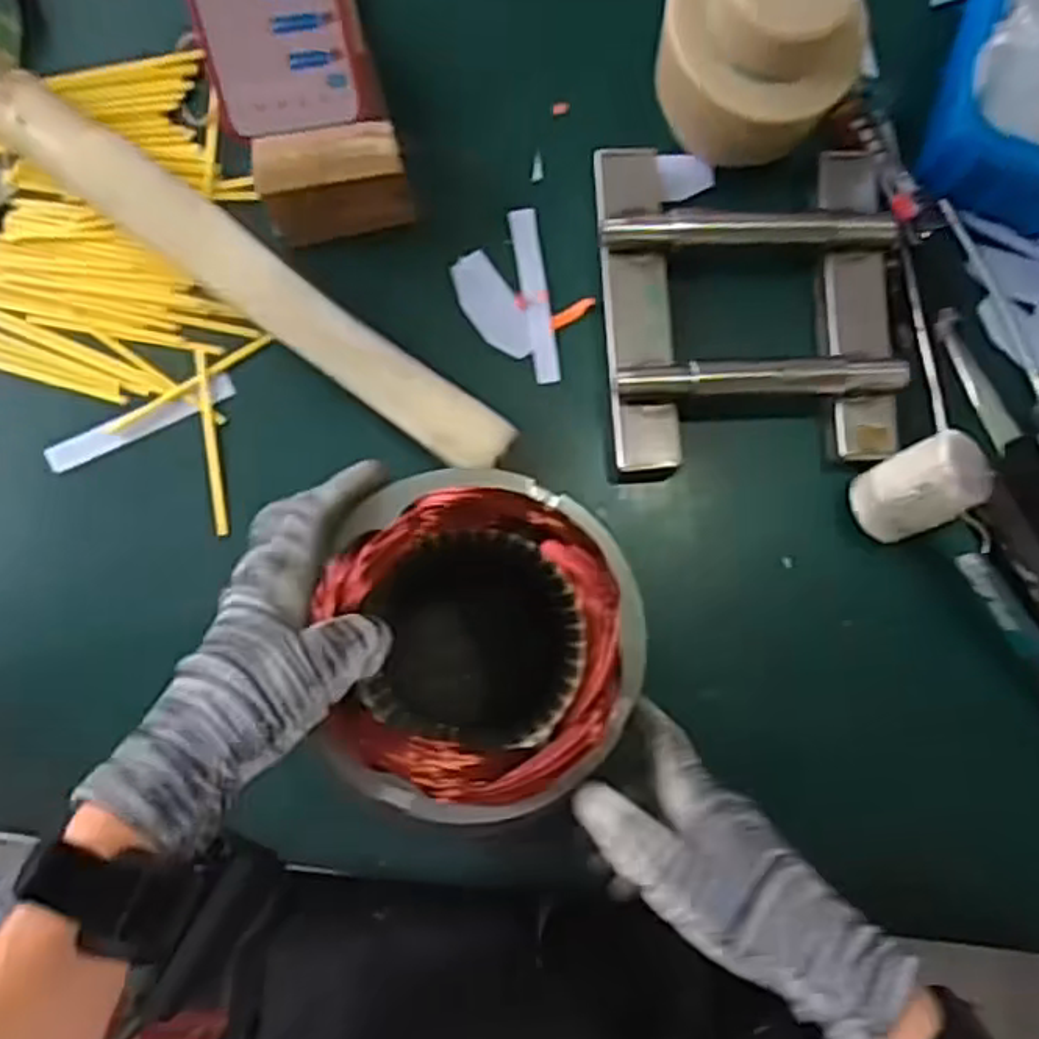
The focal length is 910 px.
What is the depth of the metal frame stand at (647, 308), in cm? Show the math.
Endpoints: (647, 148), (647, 477)
Real size: about 20.4 cm
Apparent size = 477 - 148 = 329 px
Depth = focal length * real size / apparent size = 910 * 20.4 / 329 = 56.4 cm
